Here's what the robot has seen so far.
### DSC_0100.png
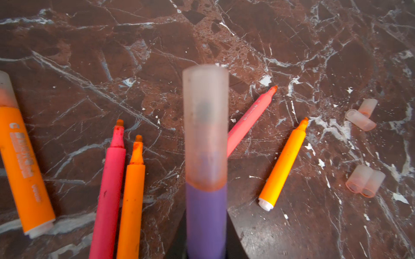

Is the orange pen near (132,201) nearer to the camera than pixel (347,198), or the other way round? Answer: the orange pen near (132,201)
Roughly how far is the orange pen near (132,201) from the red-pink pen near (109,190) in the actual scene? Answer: approximately 2.0 cm
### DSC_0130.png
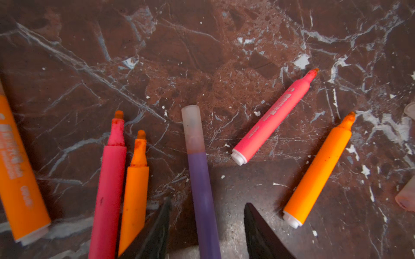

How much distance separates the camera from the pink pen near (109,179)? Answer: approximately 10.1 cm
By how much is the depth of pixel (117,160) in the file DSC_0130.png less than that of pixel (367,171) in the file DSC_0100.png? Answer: 8.0 cm
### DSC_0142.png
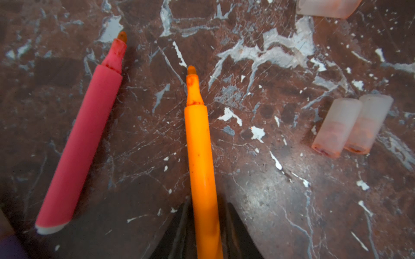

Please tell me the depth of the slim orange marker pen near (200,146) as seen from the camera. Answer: approximately 8.5 cm
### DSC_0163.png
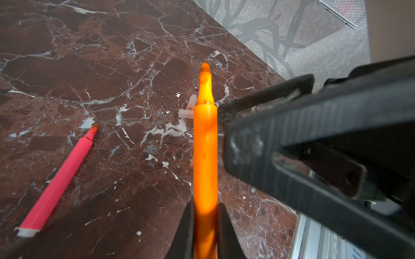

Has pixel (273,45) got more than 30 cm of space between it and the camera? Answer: yes
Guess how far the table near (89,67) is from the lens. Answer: approximately 26.1 cm
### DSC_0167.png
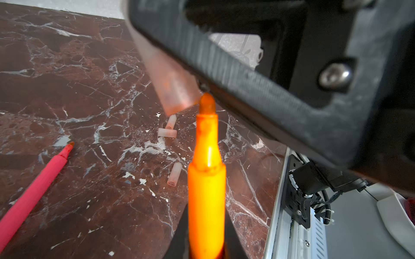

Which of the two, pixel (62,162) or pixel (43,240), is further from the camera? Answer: pixel (62,162)
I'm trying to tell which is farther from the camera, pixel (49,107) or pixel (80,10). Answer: pixel (80,10)
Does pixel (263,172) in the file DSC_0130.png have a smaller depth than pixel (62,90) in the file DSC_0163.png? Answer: yes
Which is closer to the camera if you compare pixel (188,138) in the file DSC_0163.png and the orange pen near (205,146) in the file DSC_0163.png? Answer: the orange pen near (205,146) in the file DSC_0163.png
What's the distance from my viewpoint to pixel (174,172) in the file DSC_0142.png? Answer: approximately 9.9 cm
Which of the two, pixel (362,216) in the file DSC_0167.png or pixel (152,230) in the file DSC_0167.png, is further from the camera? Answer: pixel (362,216) in the file DSC_0167.png
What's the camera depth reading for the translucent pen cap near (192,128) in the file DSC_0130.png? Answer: approximately 11.7 cm
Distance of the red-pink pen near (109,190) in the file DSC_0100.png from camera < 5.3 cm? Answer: no
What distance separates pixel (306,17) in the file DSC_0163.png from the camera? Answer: approximately 48.1 cm
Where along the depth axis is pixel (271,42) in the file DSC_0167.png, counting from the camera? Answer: approximately 7.3 cm
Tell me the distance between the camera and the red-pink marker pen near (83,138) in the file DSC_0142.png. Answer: approximately 8.7 cm
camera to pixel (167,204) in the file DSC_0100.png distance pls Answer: approximately 13.6 cm
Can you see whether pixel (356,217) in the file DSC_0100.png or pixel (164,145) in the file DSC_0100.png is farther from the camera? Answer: pixel (356,217) in the file DSC_0100.png
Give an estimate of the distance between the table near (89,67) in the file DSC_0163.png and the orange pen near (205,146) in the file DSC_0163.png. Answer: approximately 29.7 cm
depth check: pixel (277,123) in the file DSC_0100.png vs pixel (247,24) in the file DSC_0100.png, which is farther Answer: pixel (247,24) in the file DSC_0100.png
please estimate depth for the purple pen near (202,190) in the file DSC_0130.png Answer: approximately 11.0 cm
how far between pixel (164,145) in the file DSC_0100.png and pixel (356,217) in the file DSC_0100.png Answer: approximately 24.6 cm
